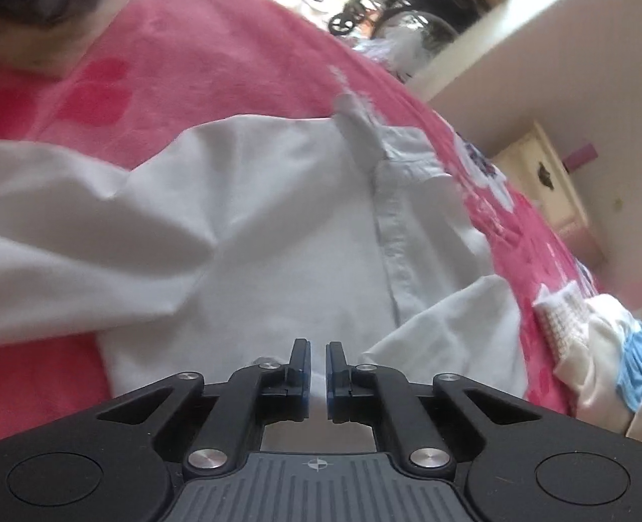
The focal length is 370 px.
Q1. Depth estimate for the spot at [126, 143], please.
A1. 21.3 cm

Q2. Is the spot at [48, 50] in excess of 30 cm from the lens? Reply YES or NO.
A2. NO

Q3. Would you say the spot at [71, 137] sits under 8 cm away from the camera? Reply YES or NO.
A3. NO

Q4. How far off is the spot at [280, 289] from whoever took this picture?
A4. 23.7 cm

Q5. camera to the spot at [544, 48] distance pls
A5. 116.8 cm

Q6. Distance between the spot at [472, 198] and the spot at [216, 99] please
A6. 39.3 cm

